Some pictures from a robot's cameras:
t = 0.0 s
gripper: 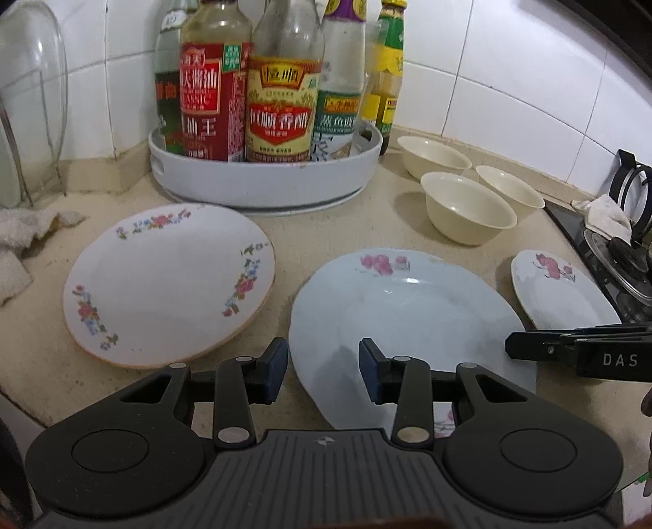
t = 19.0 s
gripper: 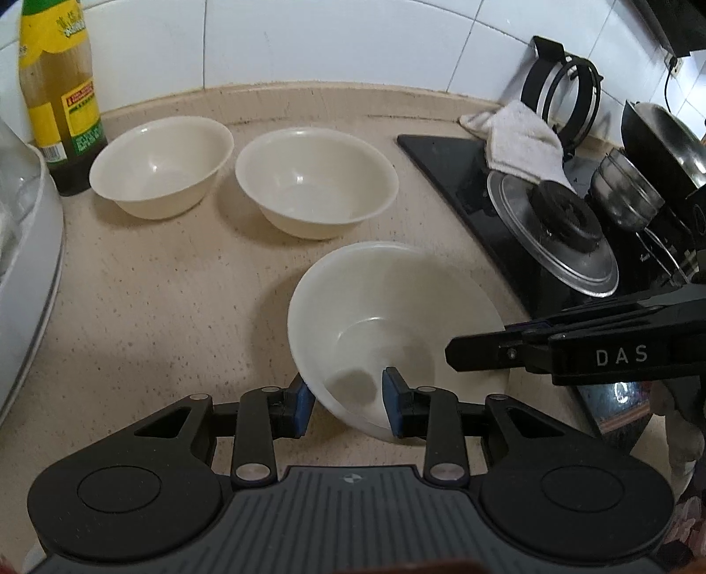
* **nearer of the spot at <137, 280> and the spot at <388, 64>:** spot at <137, 280>
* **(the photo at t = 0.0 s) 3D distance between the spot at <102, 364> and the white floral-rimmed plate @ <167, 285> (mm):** 82
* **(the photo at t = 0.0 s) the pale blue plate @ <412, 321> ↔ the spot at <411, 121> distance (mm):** 434
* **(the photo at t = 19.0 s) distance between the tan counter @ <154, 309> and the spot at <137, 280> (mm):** 29
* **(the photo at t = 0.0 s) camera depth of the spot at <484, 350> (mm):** 190
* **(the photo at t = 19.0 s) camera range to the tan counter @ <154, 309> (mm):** 182
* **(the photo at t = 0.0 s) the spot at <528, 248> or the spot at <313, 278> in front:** spot at <313, 278>
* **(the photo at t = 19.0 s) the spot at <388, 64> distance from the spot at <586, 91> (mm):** 413
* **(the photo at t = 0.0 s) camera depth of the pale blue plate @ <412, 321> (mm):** 204
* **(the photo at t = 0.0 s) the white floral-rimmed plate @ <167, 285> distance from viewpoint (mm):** 213
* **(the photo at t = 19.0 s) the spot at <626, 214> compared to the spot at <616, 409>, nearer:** spot at <616, 409>
